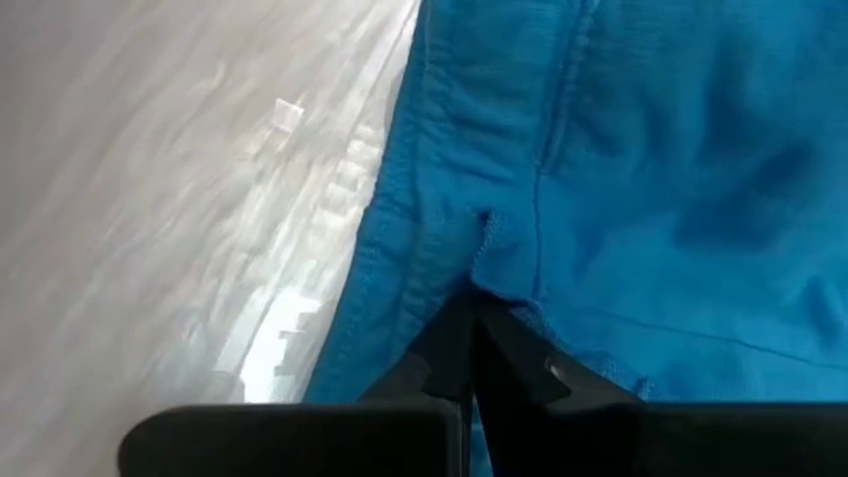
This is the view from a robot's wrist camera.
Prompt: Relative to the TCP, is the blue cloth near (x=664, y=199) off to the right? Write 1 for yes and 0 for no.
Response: 1

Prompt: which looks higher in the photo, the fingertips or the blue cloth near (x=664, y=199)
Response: the blue cloth near (x=664, y=199)

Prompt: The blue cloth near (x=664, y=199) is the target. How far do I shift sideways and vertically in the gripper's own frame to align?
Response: right 59 mm, up 25 mm

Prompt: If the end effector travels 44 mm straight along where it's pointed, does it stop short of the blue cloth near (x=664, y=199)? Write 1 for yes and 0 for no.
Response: 0

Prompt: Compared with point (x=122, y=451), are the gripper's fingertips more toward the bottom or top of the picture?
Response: top

